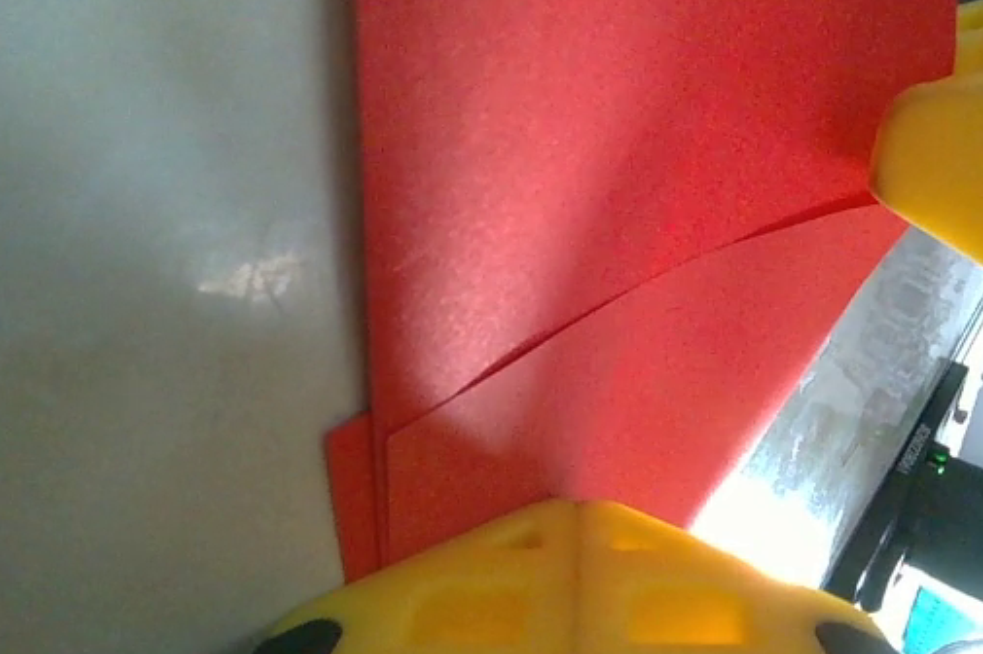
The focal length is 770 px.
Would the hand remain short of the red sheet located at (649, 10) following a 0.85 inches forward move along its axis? no
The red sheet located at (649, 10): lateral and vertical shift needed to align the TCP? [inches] right: 0.3 inches / up: 2.4 inches
